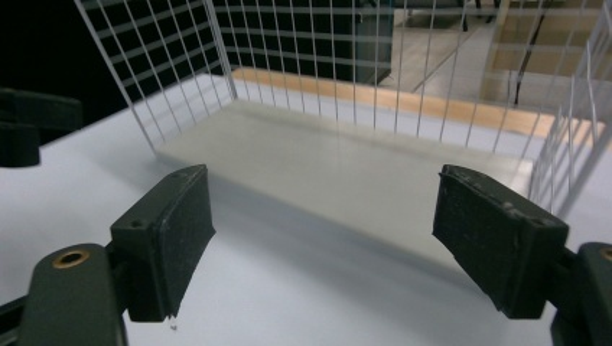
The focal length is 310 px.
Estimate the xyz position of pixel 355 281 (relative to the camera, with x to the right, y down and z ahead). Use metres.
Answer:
(0.038, 0.080, 0.232)

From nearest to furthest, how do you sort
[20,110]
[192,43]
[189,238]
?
[189,238] < [20,110] < [192,43]

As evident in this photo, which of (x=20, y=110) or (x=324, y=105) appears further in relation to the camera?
(x=324, y=105)

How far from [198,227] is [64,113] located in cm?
20.8

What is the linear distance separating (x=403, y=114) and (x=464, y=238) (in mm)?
347

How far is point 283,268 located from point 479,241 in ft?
0.610

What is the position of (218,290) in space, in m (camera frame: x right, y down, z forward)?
(-0.067, 0.090, 0.242)

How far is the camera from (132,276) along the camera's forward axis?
0.069m

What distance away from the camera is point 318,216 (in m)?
0.272

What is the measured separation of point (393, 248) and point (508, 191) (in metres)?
0.167

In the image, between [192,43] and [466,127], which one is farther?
[192,43]

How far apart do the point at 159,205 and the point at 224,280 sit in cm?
19.1

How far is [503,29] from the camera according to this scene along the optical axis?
1261mm

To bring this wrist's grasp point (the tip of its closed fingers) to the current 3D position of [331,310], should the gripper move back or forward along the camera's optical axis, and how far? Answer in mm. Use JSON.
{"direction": "forward", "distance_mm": 105}

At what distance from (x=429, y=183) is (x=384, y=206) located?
51 mm

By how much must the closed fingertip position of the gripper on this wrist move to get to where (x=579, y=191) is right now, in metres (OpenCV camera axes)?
(0.124, 0.000, 0.038)

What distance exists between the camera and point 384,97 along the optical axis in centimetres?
48.7

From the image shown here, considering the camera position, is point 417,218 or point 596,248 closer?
point 596,248

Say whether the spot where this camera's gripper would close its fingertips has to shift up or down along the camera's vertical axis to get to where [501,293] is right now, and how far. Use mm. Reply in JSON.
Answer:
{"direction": "down", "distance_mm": 22}

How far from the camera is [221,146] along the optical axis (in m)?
0.379

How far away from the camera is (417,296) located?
217mm

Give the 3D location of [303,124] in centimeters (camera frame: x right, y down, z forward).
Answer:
(-0.1, -6.2, 39.4)

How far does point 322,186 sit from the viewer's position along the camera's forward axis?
29.9 cm

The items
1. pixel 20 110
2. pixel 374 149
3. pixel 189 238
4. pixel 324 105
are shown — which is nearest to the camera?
pixel 189 238

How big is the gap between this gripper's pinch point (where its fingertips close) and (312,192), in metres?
0.183

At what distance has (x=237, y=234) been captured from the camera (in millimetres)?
286

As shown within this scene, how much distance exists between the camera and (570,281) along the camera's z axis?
0.066m
